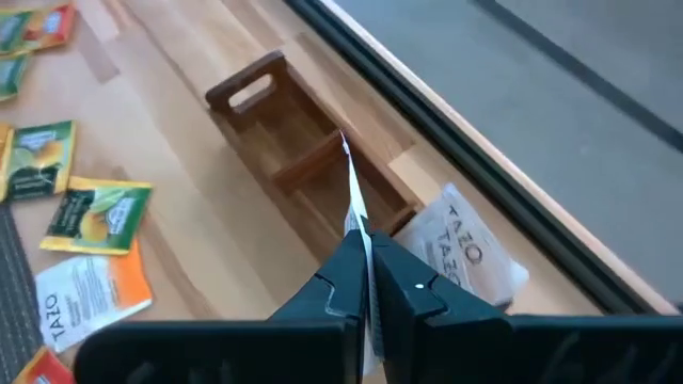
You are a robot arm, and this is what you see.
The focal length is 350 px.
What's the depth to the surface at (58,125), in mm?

I'd say 327 millimetres.

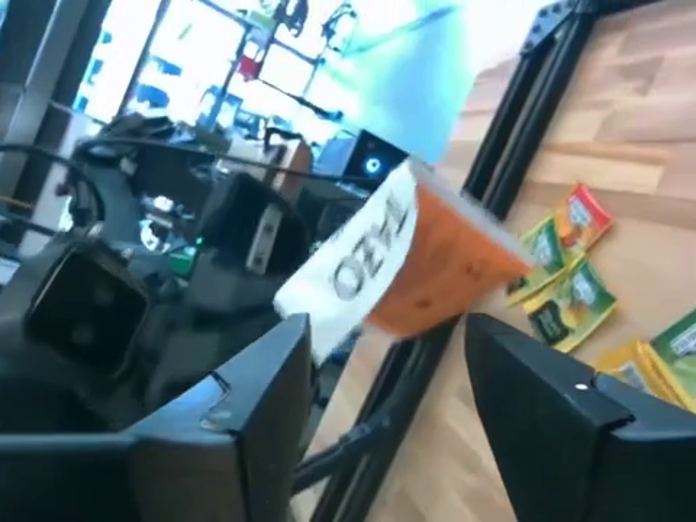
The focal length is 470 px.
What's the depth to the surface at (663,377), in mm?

I'd say 311 millimetres.

